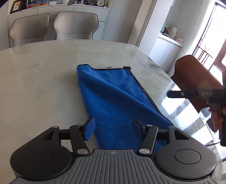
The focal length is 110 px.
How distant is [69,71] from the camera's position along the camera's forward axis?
0.300m

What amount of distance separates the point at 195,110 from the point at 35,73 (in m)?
0.620

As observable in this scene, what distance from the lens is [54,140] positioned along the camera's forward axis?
0.068 meters

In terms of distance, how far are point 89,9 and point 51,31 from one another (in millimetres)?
486

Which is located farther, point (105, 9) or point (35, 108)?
point (105, 9)

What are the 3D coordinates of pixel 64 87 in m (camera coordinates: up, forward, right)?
(0.018, 0.251, -0.127)

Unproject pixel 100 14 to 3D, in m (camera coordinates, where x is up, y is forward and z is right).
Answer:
(0.951, 0.983, -0.154)

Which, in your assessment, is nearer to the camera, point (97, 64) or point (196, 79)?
point (97, 64)

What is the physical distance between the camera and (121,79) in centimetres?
31.0

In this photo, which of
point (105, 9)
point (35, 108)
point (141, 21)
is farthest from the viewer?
point (141, 21)

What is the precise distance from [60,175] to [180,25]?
104.74 inches

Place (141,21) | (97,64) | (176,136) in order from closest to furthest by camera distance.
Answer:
(176,136) < (97,64) < (141,21)

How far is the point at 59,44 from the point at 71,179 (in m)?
0.529

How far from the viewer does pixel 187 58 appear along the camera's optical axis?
0.673 metres

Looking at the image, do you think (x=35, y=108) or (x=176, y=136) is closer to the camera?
(x=176, y=136)

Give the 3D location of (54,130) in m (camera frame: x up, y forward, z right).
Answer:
(-0.033, 0.084, -0.055)

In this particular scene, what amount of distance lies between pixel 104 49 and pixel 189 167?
20.30 inches

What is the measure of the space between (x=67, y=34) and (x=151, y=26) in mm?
984

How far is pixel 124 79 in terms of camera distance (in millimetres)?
314

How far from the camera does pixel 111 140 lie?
6.59 inches

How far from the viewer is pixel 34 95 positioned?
207 mm

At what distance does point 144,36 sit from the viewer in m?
1.147

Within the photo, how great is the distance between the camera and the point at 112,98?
0.239m
